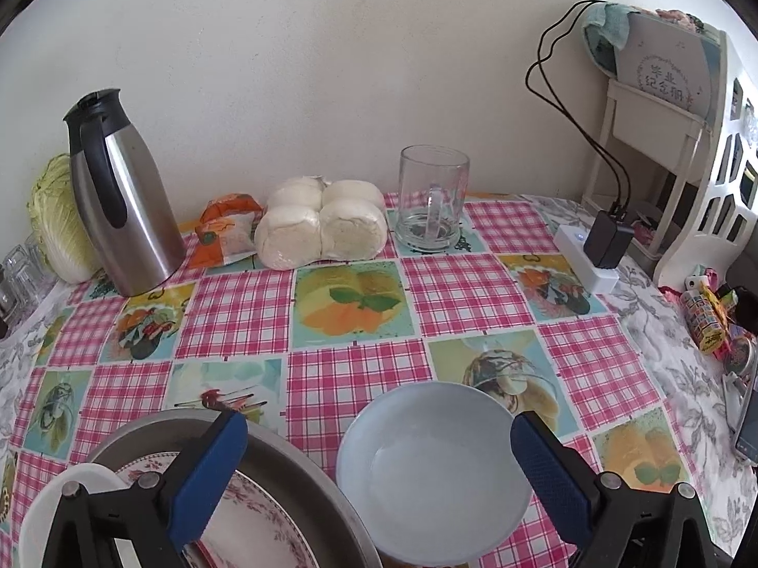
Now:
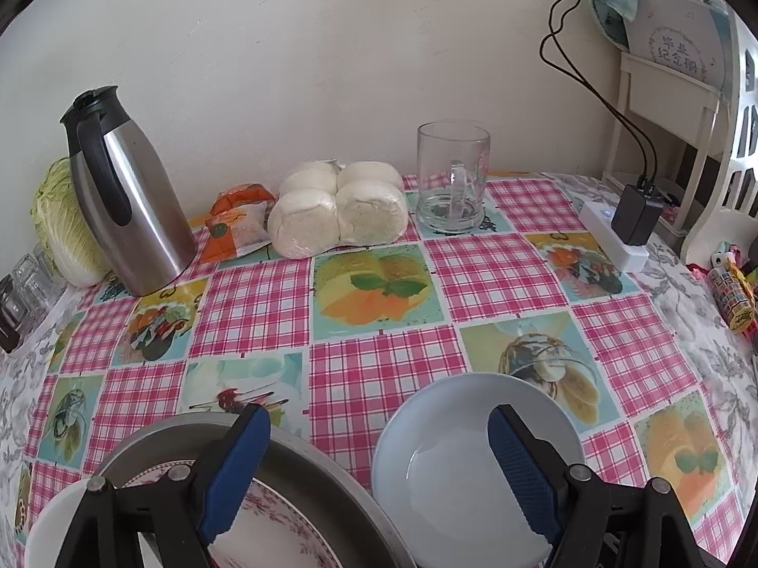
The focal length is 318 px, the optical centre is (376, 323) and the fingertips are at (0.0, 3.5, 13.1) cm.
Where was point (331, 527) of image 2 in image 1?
[302, 517]
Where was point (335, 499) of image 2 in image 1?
[307, 491]
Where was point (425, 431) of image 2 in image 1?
[388, 432]
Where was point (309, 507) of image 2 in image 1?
[284, 497]
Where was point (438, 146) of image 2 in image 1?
[418, 169]
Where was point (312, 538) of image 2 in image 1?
[285, 524]
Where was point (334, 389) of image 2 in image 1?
[309, 394]
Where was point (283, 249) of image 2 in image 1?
[267, 260]
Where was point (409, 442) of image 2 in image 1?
[372, 442]
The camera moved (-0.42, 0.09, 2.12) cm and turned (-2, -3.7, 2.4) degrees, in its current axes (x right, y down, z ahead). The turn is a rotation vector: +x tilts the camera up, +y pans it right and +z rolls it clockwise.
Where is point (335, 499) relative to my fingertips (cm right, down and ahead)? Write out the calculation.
Match in image 1: (307, 491)
Lens distortion: large, but it has little effect on this depth
Corrected for the turn = (307, 491) rotated by (2, 3.7, -2.4) degrees = (336, 478)
Shift in y = 478 - 499 = -21 px
Pixels from centre = 478 - 323 = 155 px
Depth = (focal length * move down - pixels from centre * move ahead) / shift = (318 * 0.09 - 155 * 2.12) / (-21) = (28.62 - 328.6) / (-21) = -299.98 / (-21) = 14.3 cm
Right of the camera: about -2.1 cm
Down from the camera: about 8.9 cm
Offset = (right, down, depth) - fingertips = (-2.1, 8.9, 14.3) - (0.0, 3.5, 13.1) = (-2.1, 5.4, 1.2) cm
Would closing now pinch that exact spot? no
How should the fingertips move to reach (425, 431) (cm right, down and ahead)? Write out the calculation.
Match in image 1: (388, 432)
Lens distortion: too large to triangulate
Depth by eye: about 17.3 cm
Right of the camera: about 2.8 cm
Down from the camera: about 6.2 cm
Offset = (right, down, depth) - fingertips = (2.8, 6.2, 17.3) - (0.0, 3.5, 13.1) = (2.8, 2.7, 4.2) cm
Would closing now pinch that exact spot? no
